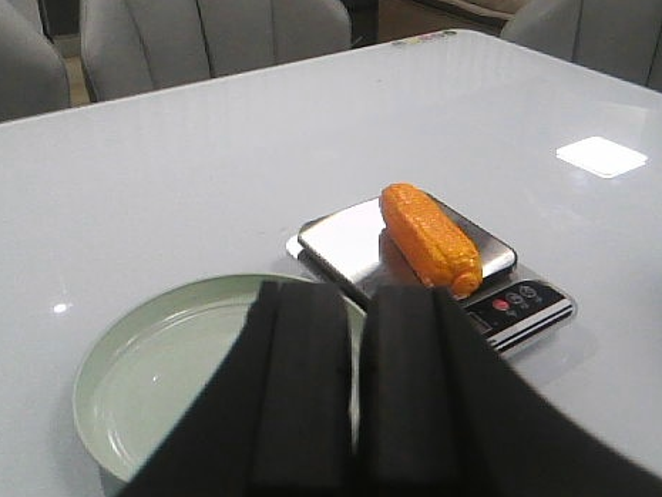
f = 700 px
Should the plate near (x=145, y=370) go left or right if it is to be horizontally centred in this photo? Right.
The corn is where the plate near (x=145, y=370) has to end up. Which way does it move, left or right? Right.
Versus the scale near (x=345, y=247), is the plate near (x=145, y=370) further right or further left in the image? Left.
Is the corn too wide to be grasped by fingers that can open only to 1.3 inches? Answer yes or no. Yes.
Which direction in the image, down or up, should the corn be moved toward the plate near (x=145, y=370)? Down.
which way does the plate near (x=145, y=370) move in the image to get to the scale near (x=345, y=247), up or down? Up.
